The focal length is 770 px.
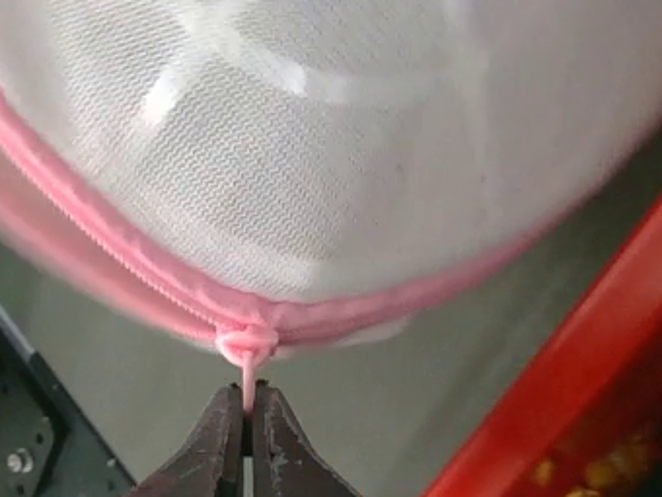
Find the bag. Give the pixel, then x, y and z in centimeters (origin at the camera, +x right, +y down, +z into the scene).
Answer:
(291, 59), at (-0.6, -2.9, 11.8)

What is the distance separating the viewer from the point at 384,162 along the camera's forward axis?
12.5 cm

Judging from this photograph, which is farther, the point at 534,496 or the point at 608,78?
the point at 534,496

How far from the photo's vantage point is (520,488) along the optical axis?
0.159 metres

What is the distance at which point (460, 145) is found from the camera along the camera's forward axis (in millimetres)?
128

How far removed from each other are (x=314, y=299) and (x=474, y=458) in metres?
0.058

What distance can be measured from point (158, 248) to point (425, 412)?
0.158 m

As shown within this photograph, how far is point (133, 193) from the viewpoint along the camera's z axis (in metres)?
0.122

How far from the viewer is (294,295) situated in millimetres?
128

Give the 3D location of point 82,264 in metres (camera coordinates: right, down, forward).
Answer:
(-0.042, 0.003, 0.126)

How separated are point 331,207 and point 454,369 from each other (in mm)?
140

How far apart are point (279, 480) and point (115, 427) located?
29.2 centimetres

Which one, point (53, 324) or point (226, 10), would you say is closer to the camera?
point (226, 10)

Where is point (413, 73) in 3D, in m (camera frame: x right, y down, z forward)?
(0.013, -0.027, 0.122)

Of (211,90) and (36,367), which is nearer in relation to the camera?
(211,90)

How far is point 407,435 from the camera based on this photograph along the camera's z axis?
262 mm

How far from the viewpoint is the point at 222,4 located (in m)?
0.116

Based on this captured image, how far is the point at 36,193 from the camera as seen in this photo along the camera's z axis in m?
0.124
